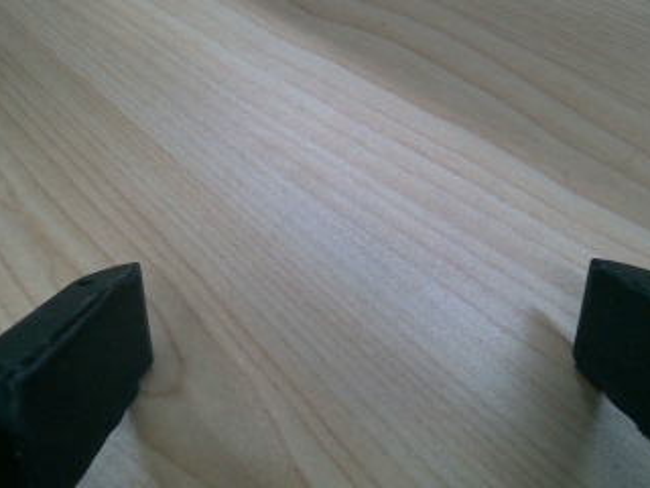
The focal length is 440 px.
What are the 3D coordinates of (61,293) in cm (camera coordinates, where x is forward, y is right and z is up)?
(6.9, -4.2, -0.8)

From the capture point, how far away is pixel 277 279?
0.103 m

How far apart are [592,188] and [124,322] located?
0.374 feet

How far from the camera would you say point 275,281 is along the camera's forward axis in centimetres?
10.2

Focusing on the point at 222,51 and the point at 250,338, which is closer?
the point at 250,338

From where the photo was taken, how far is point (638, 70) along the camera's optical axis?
13.4 cm

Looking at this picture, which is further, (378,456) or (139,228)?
(139,228)

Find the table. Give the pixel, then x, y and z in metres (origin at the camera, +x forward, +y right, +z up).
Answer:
(350, 204), at (0.112, 0.006, 0.010)

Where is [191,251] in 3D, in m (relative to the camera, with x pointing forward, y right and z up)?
(0.106, -0.032, -0.002)

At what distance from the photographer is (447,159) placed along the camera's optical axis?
11.9 centimetres

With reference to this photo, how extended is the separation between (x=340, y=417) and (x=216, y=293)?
0.126ft

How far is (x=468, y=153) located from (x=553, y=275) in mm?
39

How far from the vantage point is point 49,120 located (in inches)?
4.89

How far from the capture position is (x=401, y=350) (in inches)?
3.75

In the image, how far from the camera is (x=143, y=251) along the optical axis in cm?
10.6

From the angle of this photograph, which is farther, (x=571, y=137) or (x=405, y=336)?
(x=571, y=137)

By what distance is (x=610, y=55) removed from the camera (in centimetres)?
13.7

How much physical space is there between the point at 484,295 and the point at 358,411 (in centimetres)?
3.9
